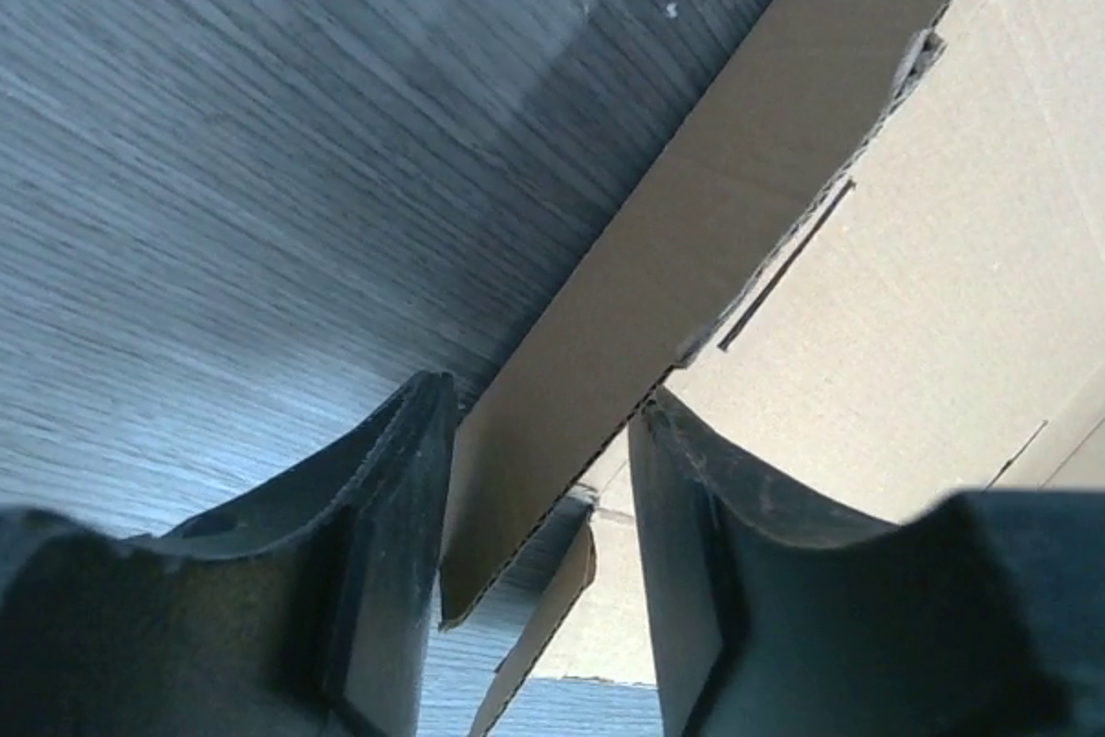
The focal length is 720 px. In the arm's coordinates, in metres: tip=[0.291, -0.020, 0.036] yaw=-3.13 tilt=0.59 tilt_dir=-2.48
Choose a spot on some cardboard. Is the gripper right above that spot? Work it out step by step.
Cardboard: pixel (939, 343)
Spot straight below the gripper: (539, 389)
Error right in the image ≈ 0.180 m
Error up in the image ≈ -0.059 m (as if seen from straight overhead; perspective puts the point's pixel above the landing spot)
Image right, in the arm's axes = (cos(yaw), sin(yaw)) = (cos(-3.13), sin(-3.13)) = (-1.000, -0.012)
Image up, in the arm's axes = (-sin(yaw), cos(yaw)) = (0.012, -1.000)
Move = error right × image right + error up × image up = 0.180 × (-1.000, -0.012) + (-0.059) × (0.012, -1.000) = (-0.181, 0.057) m
New position = tip + move = (0.291, -0.020) + (-0.181, 0.057) = (0.110, 0.037) m
Length of the move = √((-0.181)² + 0.057²) = 0.190 m
Lined up (within 0.02 m)? 0.190 ≥ 0.02, so no
